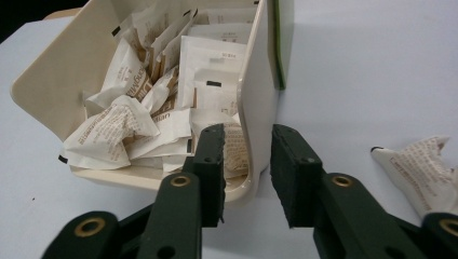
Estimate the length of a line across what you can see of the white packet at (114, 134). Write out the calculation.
Actual size ~ 5.5 cm
Edge pixels: (82, 167), (142, 107)
Size in pixels = sqrt((142 - 82)**2 + (167 - 107)**2) = 85 px
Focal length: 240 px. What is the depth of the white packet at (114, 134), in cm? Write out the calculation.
Depth = focal length * actual size / size in pixels = 240 * 5.5 / 85 = 15.5 cm
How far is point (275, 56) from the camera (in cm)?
17.3
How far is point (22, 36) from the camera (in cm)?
51.2
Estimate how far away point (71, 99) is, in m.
0.162
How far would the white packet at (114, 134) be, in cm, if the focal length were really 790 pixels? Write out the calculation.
Depth = focal length * actual size / size in pixels = 790 * 5.5 / 85 = 51.1 cm
